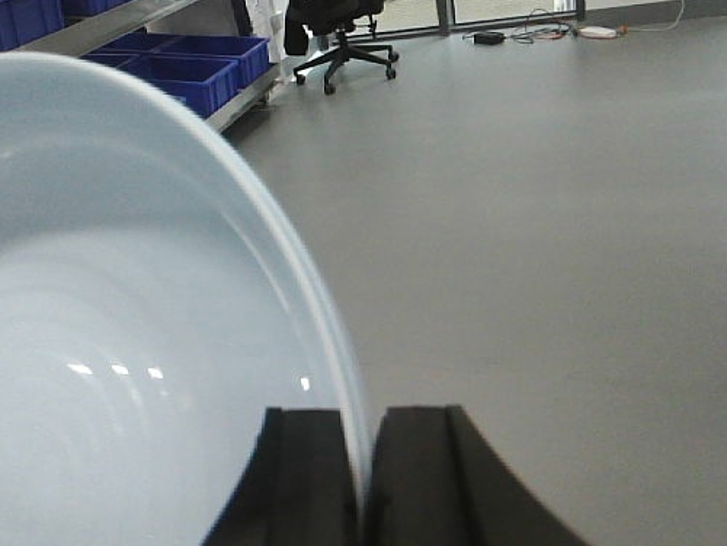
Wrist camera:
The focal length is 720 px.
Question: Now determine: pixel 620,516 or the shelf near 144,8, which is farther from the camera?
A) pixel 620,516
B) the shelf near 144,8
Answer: B) the shelf near 144,8

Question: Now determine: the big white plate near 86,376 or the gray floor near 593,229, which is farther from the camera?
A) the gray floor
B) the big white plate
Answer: A) the gray floor

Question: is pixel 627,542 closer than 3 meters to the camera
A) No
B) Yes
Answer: B) Yes

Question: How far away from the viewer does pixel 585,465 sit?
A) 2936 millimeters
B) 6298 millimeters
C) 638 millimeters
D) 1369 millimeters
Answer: D) 1369 millimeters

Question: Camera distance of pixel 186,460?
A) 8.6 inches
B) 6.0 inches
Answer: B) 6.0 inches

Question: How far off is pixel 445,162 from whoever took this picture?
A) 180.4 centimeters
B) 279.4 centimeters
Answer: B) 279.4 centimeters

